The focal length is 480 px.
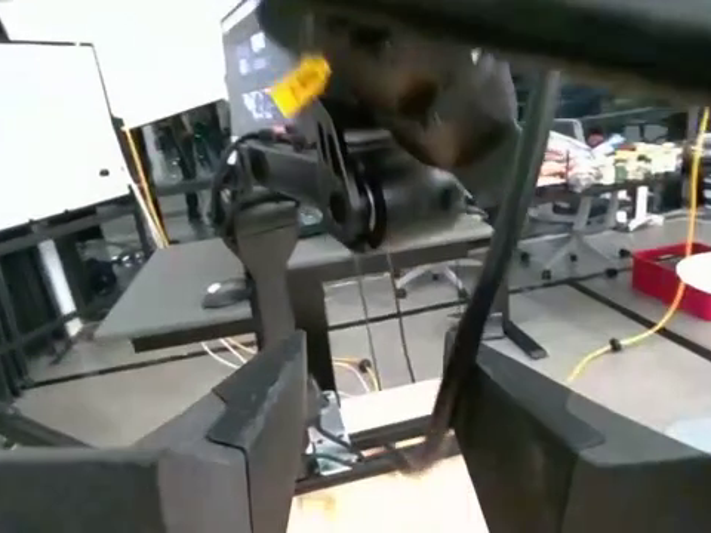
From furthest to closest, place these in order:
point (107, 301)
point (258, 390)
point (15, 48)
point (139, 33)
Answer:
point (107, 301) → point (139, 33) → point (15, 48) → point (258, 390)

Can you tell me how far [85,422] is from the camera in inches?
85.35

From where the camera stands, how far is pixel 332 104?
0.237 meters

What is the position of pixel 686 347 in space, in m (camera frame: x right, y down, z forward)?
(1.492, 0.365, 2.215)

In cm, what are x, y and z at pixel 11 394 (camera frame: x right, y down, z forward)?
(-180.0, 66.9, 239.7)

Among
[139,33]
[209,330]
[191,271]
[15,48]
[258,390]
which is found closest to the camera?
[258,390]

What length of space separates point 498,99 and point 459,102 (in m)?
0.023

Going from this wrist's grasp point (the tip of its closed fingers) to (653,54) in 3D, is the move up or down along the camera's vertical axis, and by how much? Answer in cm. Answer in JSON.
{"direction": "up", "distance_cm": 5.8}

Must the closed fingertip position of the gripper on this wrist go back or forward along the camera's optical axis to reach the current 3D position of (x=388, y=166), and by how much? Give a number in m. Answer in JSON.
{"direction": "forward", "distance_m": 0.135}

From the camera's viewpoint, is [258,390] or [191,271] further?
[191,271]

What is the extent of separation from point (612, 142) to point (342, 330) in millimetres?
1655

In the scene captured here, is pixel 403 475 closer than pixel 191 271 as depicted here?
Yes

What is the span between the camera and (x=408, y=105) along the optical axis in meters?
0.179

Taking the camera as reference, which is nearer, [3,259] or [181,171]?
[3,259]

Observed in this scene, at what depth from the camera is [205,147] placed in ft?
10.630

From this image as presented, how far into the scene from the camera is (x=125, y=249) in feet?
10.690

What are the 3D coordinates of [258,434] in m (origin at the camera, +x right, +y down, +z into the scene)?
(-0.013, 0.022, 0.063)

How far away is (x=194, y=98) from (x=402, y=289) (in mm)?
1836

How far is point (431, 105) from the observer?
0.184 metres

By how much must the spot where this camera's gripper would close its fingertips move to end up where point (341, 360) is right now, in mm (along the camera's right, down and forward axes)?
(-80, 465, 2356)

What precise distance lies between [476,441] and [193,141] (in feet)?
11.251

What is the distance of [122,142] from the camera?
2.808 meters

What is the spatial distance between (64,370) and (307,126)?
9.890 ft

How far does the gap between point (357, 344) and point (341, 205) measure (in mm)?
2411

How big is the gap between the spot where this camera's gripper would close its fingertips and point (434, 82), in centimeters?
10.8

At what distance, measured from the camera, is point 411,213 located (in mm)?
252

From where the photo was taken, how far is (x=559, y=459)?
6.3 centimetres
